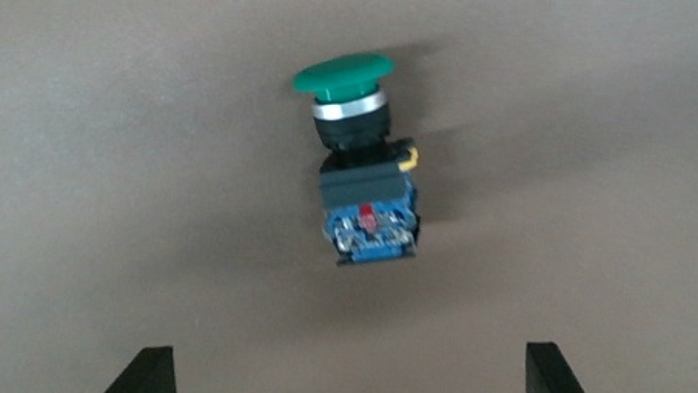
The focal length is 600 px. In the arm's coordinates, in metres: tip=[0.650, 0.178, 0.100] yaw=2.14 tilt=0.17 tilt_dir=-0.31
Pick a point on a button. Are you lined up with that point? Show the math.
Button: at (359, 167)
Spot straight below the gripper: (384, 252)
Gap right in the picture ≈ -0.009 m
Gap up in the picture ≈ 0.034 m
Picture right, in the arm's axes = (cos(yaw), sin(yaw)) = (cos(2.14), sin(2.14)) = (-0.539, 0.842)
Picture up, in the arm's axes = (-sin(yaw), cos(yaw)) = (-0.842, -0.539)
Move = gap right × picture right + gap up × picture up = -0.009 × (-0.539, 0.842) + 0.034 × (-0.842, -0.539) = (-0.024, -0.026) m
New position = tip + move = (0.650, 0.178) + (-0.024, -0.026) = (0.626, 0.152) m
Distance to move = √((-0.024)² + (-0.026)²) = 0.035 m
Lined up (within 0.02 m)? 0.035 ≥ 0.02, so no
